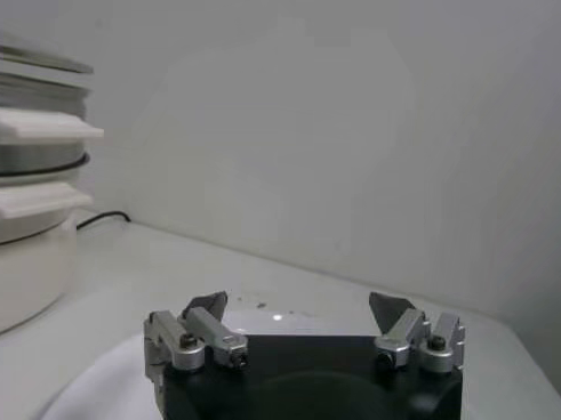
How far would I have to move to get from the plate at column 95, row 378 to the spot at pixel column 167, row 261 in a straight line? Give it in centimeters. Around 27.8 centimeters.
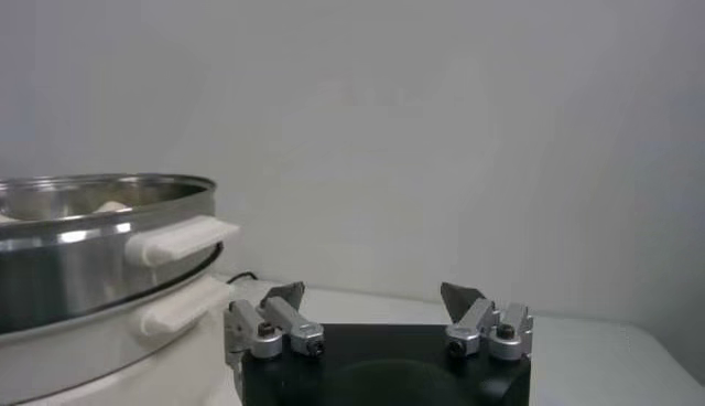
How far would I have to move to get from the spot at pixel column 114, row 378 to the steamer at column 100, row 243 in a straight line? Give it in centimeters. Around 11.3 centimeters.
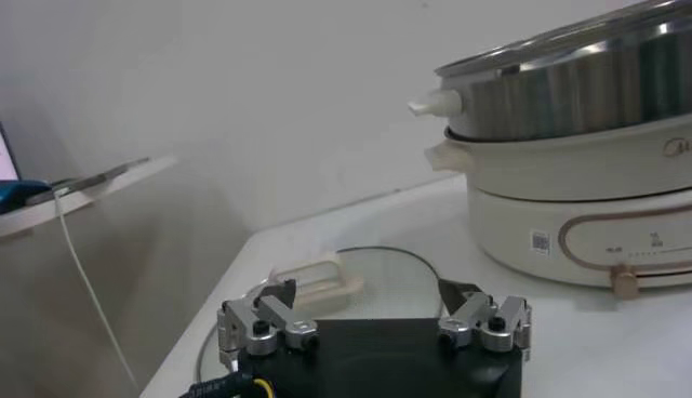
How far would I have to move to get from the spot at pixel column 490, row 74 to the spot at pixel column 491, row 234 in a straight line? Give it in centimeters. Around 16.1 centimeters.
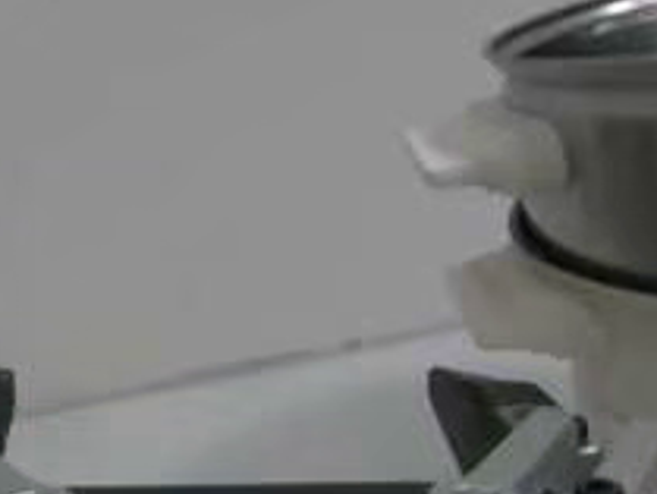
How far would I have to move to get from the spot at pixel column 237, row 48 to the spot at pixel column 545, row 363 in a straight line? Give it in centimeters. Around 27.7 centimeters.
